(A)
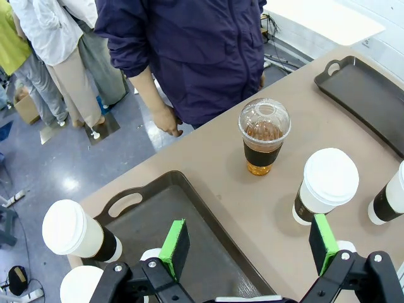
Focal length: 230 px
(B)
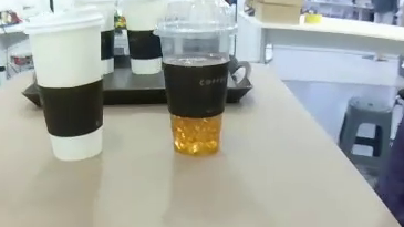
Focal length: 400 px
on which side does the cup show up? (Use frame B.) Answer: left
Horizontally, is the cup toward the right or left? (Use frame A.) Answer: right
